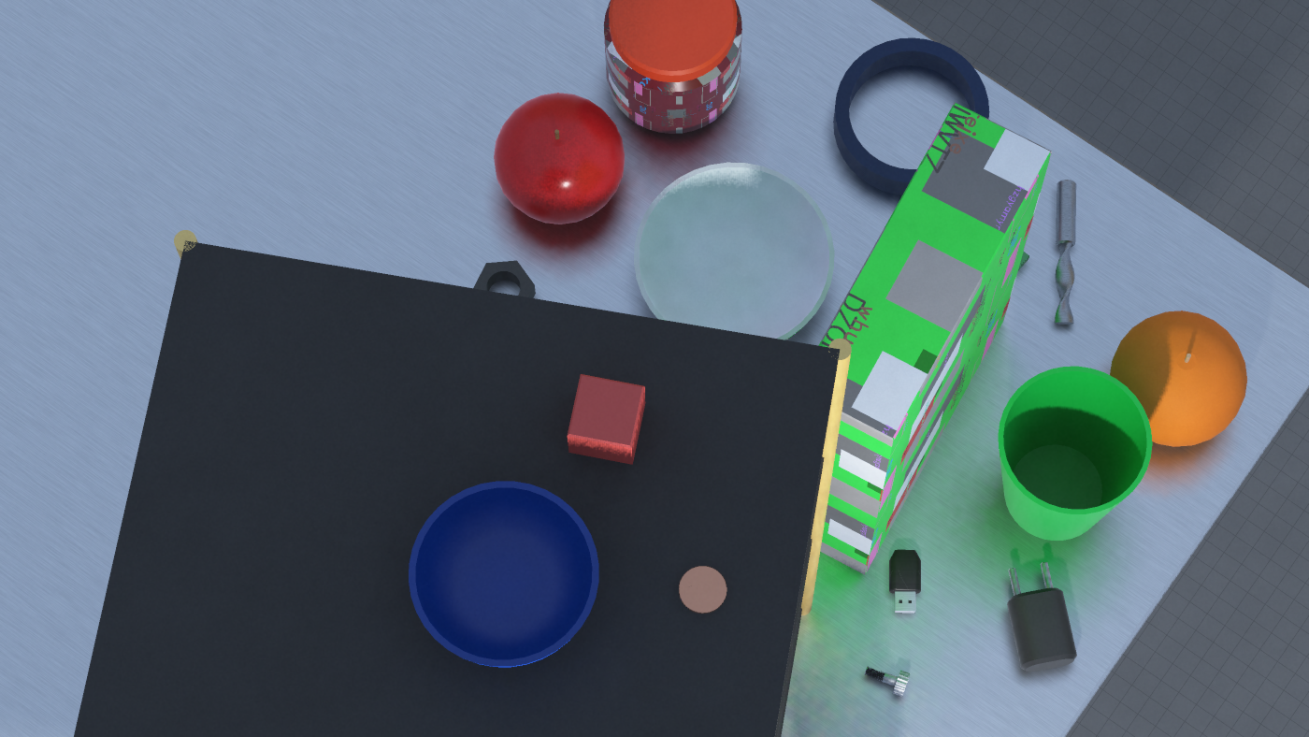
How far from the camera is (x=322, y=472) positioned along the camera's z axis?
1.61 meters

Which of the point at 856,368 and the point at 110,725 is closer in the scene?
the point at 110,725

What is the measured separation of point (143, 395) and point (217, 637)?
0.59 m

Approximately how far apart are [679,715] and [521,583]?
0.297ft

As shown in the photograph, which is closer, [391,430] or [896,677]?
[391,430]

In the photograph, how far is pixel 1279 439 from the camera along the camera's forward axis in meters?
2.87

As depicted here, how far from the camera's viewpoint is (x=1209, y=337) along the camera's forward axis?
2.09 m

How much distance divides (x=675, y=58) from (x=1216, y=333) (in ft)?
1.15

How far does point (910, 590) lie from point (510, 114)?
0.38 m

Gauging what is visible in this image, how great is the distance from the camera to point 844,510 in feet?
6.59

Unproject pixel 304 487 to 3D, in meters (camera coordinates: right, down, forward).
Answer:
(-0.155, 0.053, 1.605)

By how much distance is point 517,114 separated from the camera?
2.14 m

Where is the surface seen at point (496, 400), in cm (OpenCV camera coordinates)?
(-7.0, 1.4, 161.6)

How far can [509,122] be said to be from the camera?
214.2 centimetres

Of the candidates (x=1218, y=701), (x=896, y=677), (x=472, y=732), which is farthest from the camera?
(x=1218, y=701)

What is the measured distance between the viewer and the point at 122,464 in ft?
7.02

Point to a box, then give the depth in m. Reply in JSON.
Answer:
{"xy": [926, 319], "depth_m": 1.855}

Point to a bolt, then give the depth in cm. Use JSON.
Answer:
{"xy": [891, 679], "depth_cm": 209.0}

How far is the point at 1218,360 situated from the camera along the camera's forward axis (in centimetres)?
208.2
